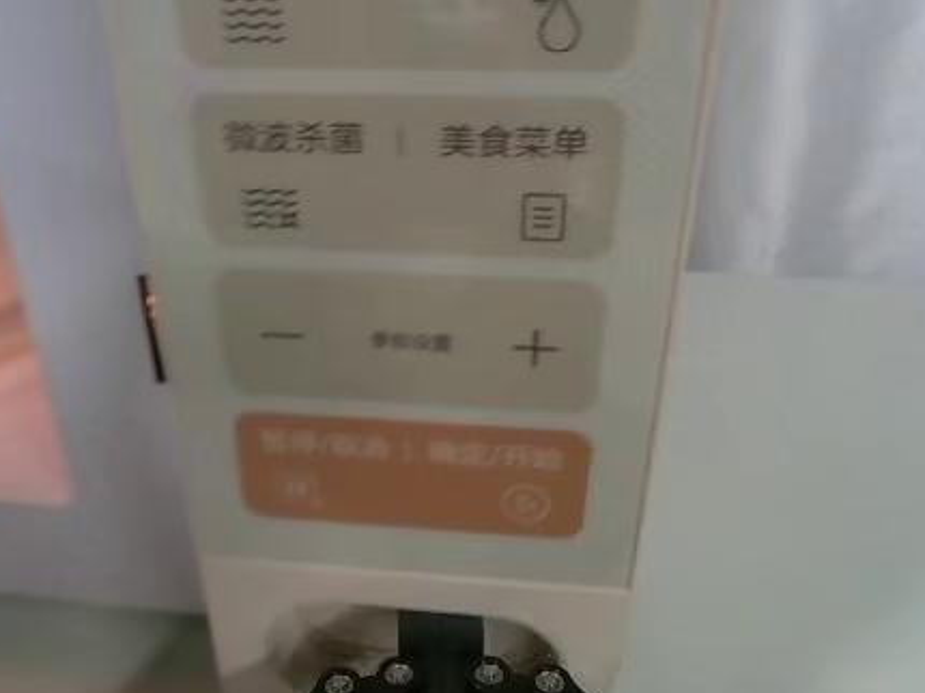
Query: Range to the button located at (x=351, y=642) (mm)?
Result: Roughly 166 millimetres.
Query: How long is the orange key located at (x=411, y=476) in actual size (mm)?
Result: Best guess, 59 millimetres.
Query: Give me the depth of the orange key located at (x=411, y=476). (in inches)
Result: I'd estimate 5.6 inches.
